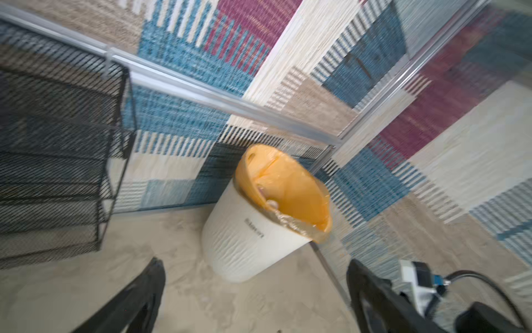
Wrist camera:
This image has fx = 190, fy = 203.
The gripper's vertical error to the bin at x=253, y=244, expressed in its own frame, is 255 mm down.
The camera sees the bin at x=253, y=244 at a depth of 416 mm.
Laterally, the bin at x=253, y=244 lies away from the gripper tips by 10 mm left.
